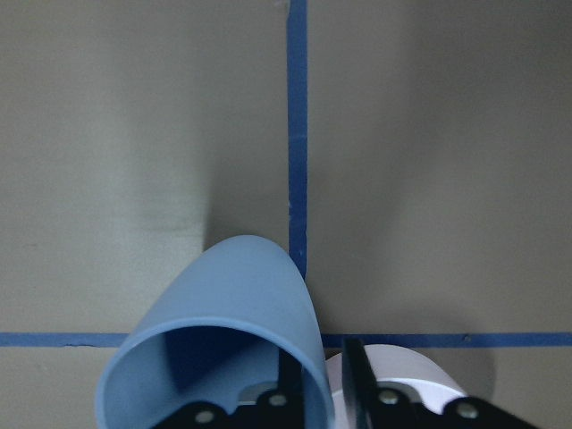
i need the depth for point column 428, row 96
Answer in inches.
Close to 8.0 in.

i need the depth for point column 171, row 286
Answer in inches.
Close to 6.6 in.

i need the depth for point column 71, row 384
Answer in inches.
Close to 10.2 in.

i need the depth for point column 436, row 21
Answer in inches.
Close to 7.6 in.

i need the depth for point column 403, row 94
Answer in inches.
Close to 8.0 in.

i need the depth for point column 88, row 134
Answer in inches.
Close to 8.3 in.

